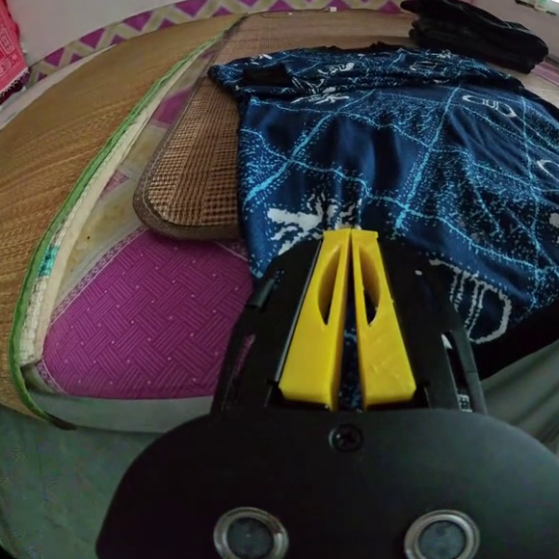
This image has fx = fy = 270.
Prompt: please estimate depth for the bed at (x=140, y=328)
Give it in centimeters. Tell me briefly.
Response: I'd say 24.7 cm.

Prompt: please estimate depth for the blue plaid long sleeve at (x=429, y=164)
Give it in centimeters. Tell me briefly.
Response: I'd say 28.5 cm.

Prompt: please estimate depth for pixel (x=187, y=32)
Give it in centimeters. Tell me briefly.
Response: I'd say 115.8 cm.

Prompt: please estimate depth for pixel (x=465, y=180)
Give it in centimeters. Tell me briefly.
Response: I'd say 24.7 cm.

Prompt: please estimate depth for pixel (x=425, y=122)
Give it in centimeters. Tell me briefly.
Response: I'd say 31.6 cm.

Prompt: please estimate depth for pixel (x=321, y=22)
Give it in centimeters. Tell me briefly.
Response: I'd say 105.1 cm.

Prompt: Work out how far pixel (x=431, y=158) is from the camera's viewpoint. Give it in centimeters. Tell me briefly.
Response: The camera is 29.1 cm from pixel (x=431, y=158).

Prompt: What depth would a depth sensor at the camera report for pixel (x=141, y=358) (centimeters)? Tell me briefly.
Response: I'd estimate 23.2 cm.

